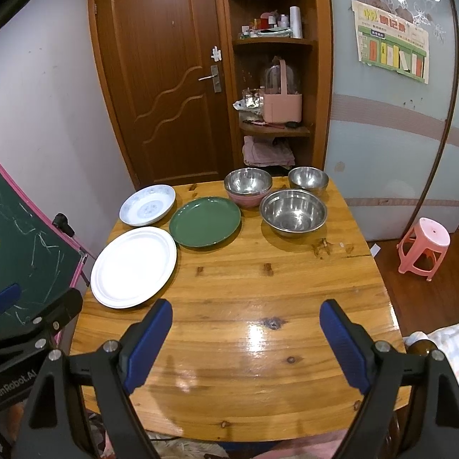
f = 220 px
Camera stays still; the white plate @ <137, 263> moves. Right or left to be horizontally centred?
right

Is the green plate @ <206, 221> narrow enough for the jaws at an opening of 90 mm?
no

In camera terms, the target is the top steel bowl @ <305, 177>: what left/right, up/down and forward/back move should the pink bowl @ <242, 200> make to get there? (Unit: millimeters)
right by 175, up by 80 and forward by 59

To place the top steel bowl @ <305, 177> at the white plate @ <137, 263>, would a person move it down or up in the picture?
down

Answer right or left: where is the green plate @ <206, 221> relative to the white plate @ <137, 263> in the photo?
right

